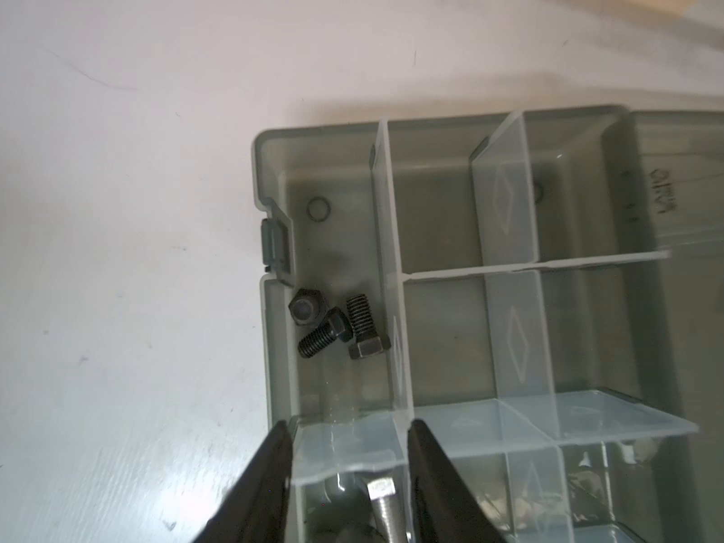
Distance from camera to the silver bolt at (380, 503): does it exceed 0.39 m? (yes/no)
no
the depth at point (475, 218)? Tell me briefly.
About 0.199 m.
Is point (632, 121) located more distant from the camera compared to point (154, 216)? (yes/no)
no
checking depth order, point (331, 469) or point (283, 251) nearer the camera? Tell me briefly.
point (331, 469)
Distance, the silver bolt at (380, 503) to point (331, 469)? Tell me briefly.
The distance is about 0.055 m.
